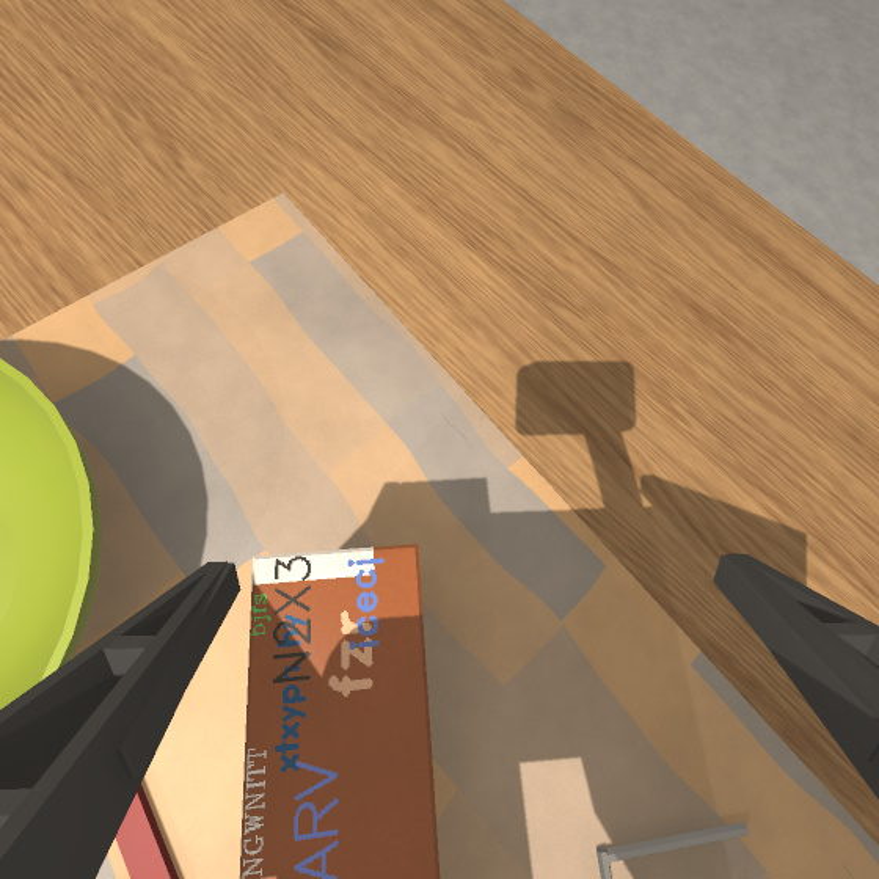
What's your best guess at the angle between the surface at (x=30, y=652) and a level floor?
32 degrees.

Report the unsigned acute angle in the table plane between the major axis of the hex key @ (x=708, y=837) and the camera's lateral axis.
6 degrees.

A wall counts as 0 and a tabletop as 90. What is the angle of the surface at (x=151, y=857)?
89 degrees.

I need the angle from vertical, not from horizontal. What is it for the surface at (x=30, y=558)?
84 degrees.

